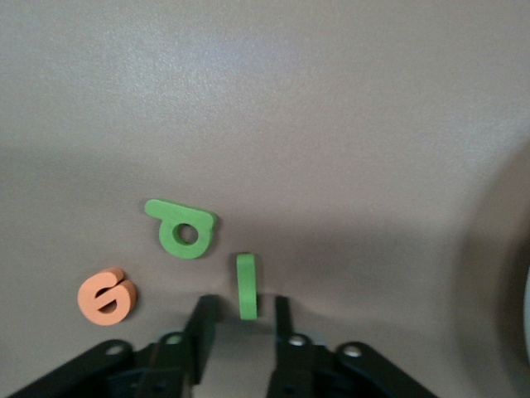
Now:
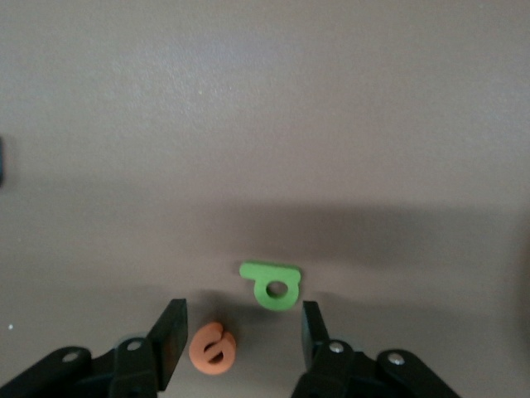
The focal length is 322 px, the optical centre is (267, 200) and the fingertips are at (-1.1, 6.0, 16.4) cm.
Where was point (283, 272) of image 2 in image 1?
[194, 215]
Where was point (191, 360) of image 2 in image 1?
[80, 306]
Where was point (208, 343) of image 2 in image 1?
[100, 289]
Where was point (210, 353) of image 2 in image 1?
[102, 300]
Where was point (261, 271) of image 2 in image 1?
[169, 210]
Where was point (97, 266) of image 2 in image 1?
out of view
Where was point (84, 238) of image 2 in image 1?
out of view
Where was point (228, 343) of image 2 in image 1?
[124, 291]
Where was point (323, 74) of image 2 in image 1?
out of view
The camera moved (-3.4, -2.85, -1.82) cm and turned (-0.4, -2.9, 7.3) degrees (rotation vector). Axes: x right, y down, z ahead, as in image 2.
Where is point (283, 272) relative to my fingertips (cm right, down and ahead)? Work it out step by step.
Same point in image 1: (194, 215)
Lens distortion: small
With the camera's turn undone = (194, 215) rotated by (0.4, 2.9, -7.3) degrees = (213, 221)
Parallax in x = 213 - 283 = -70 px
Pixels from centre = 213 - 267 = -54 px
Depth = (focal length · move right - pixels from centre · move ahead) / parallax = (322 · (-3.4) - (-54) · (-1.82)) / (-70) = (-1094.8 - 98.28) / (-70) = -1193.08 / (-70) = 17.0 cm
Right of the camera = (x - centre x) · depth / focal length = (283 - 267) · 17.0 / 322 = 0.8 cm
Down from the camera = (y - centre y) · depth / focal length = (272 - 200) · 17.0 / 322 = 3.8 cm
From the fingertips = (right, down, depth) - fingertips = (0.8, 3.8, 17.0) - (-1.1, 6.0, 16.4) = (1.9, -2.2, 0.6) cm
Between the fingers? no
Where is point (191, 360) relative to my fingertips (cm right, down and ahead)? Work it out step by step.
Same point in image 1: (80, 306)
Lens distortion: small
With the camera's turn undone = (80, 306) rotated by (0.4, 2.9, -7.3) degrees = (116, 322)
Parallax in x = 116 - 191 = -75 px
Pixels from centre = 116 - 267 = -151 px
Depth = (focal length · move right - pixels from centre · move ahead) / parallax = (322 · (-3.4) - (-151) · (-1.82)) / (-75) = (-1094.8 - 274.82) / (-75) = -1369.62 / (-75) = 18.3 cm
Right of the camera = (x - centre x) · depth / focal length = (191 - 267) · 18.3 / 322 = -4.3 cm
Down from the camera = (y - centre y) · depth / focal length = (360 - 200) · 18.3 / 322 = 9.1 cm
From the fingertips = (right, down, depth) - fingertips = (-4.3, 9.1, 18.3) - (-1.1, 6.0, 16.4) = (-3.2, 3.1, 1.9) cm
Between the fingers? no
